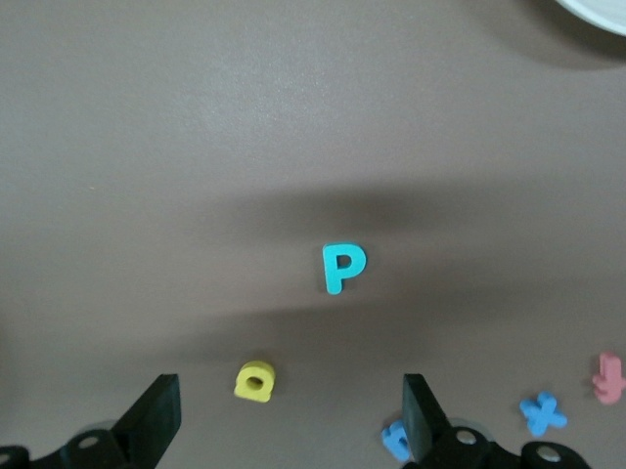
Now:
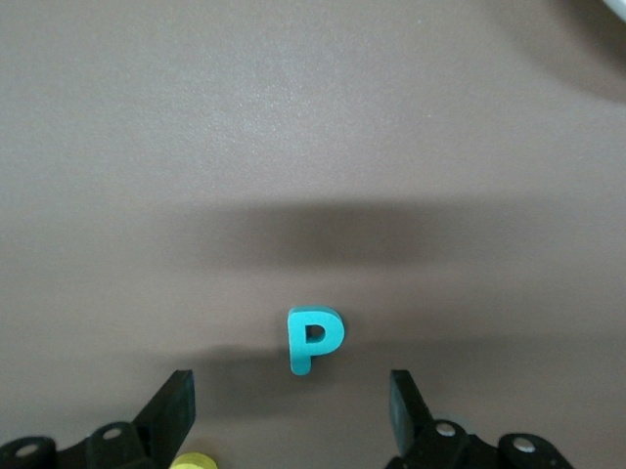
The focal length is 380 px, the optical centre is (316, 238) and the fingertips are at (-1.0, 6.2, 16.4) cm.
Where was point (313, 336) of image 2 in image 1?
[342, 264]
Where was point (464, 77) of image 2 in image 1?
[447, 57]
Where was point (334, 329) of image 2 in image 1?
[358, 258]
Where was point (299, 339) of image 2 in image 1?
[332, 266]
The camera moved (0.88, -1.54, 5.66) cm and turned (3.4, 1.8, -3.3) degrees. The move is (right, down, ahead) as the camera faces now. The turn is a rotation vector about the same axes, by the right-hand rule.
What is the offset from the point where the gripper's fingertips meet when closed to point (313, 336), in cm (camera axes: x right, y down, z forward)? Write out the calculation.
Same point in image 1: (342, 264)
Lens distortion: small
Corrected for the turn = (342, 264) rotated by (-3.4, -1.8, 3.3) degrees = (328, 288)
Disparity in y = 288 − 336 = -48 px
Pixels from centre = 288 − 238 = 50 px
Depth = (focal length × move down − pixels from centre × move ahead) / disparity = (380 × (-1.54) − 50 × 5.66) / (-48) = (-585.2 − 283) / (-48) = -868.2 / (-48) = 18.1 cm
Right of the camera = (x − centre x) × depth / focal length = (313 − 316) × 18.1 / 380 = -0.1 cm
Down from the camera = (y − centre y) × depth / focal length = (336 − 238) × 18.1 / 380 = 4.7 cm
From the fingertips = (right, down, depth) − fingertips = (-0.1, 4.7, 18.1) − (-1.0, 6.2, 16.4) = (0.9, -1.5, 1.7) cm
Between the fingers? no
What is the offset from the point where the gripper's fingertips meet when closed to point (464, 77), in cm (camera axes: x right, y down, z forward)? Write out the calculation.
Same point in image 1: (447, 57)
Lens distortion: small
Corrected for the turn = (447, 57) rotated by (-3.4, -1.8, 3.3) degrees = (440, 93)
Disparity in x = 440 − 464 = -24 px
Pixels from centre = 440 − 316 = 124 px
Depth = (focal length × move right − pixels from centre × move ahead) / disparity = (380 × 0.88 − 124 × 5.66) / (-24) = (334.4 − 701.84) / (-24) = -367.44 / (-24) = 15.3 cm
Right of the camera = (x − centre x) × depth / focal length = (464 − 316) × 15.3 / 380 = 6.0 cm
Down from the camera = (y − centre y) × depth / focal length = (77 − 238) × 15.3 / 380 = -6.5 cm
From the fingertips = (right, down, depth) − fingertips = (6.0, -6.5, 15.3) − (-1.0, 6.2, 16.4) = (7.0, -12.7, -1.1) cm
Between the fingers? no
